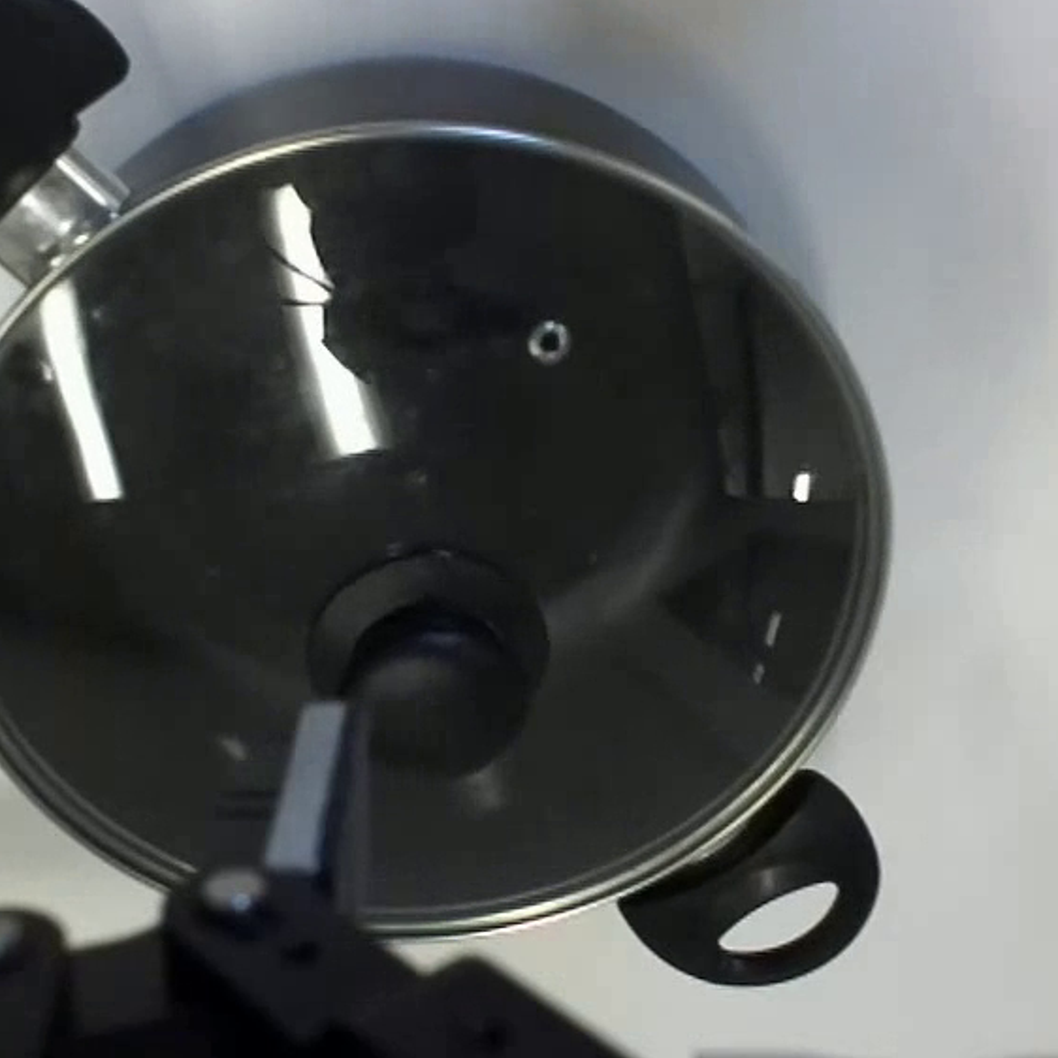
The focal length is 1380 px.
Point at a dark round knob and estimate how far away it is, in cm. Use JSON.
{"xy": [439, 676], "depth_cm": 31.5}
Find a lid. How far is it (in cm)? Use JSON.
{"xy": [413, 447], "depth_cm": 33.4}
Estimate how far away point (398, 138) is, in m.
0.295
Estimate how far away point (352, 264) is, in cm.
31.1
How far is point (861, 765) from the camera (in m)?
0.541
